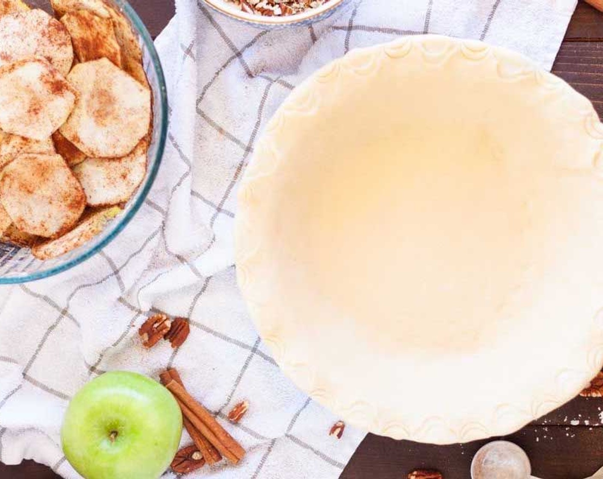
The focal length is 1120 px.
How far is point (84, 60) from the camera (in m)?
0.690
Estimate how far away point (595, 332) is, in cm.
67.8
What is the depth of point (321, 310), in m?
0.700
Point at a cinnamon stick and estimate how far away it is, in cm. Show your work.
Pixel: (189, 427)
Edge pixels: (166, 371), (212, 464)
Apparent size = sqrt((212 - 166)**2 + (464 - 371)**2) = 104 px
Physical size ~ 7.0 cm
Distance = focal length * physical size / apparent size = 1120 * 7.0 / 104 = 75.4 cm
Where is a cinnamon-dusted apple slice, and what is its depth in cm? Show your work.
Pixel: (106, 110)
Edge pixels: (101, 58), (112, 157)
Apparent size = sqrt((112 - 101)**2 + (157 - 58)**2) = 100 px
Physical size ~ 6.1 cm
Distance = focal length * physical size / apparent size = 1120 * 6.1 / 100 = 68.3 cm
